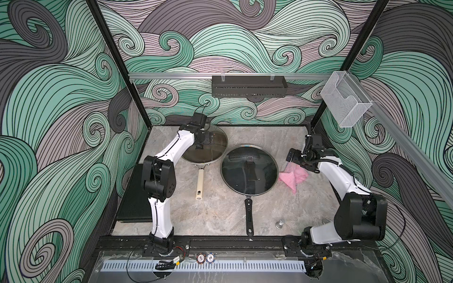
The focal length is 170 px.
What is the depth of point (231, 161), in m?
1.127
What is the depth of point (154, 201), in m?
0.559
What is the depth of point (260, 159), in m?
1.109
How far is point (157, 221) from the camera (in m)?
0.599
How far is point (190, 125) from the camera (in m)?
0.763
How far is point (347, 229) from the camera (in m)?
0.438
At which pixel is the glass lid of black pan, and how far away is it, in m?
(249, 170), 1.062 m
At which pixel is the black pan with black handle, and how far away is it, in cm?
(249, 171), 106.2 cm
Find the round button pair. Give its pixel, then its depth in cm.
(210, 256), 72.5 cm
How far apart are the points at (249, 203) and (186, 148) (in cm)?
39.8
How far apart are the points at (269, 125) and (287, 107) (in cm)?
17.9
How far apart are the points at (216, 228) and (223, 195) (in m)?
0.166
